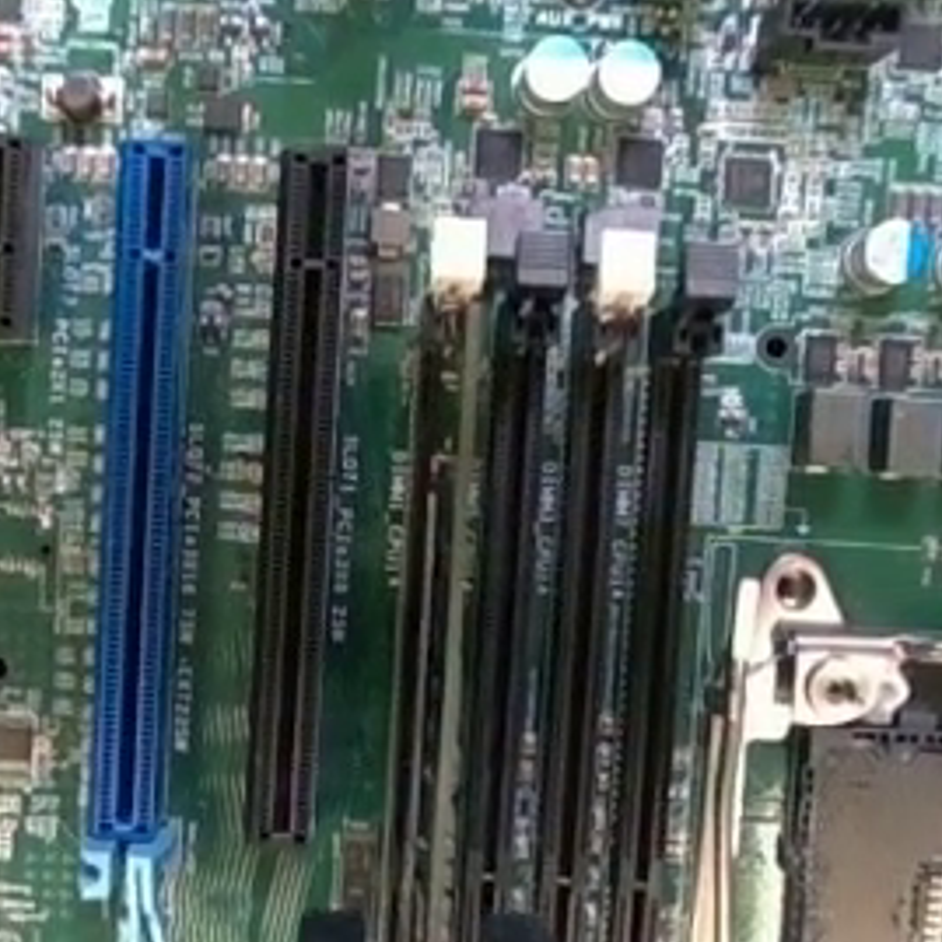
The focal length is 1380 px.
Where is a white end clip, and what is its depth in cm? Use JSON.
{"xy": [460, 253], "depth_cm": 16.4}
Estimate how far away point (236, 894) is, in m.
0.188
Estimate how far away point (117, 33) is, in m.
0.180
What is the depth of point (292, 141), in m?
0.182
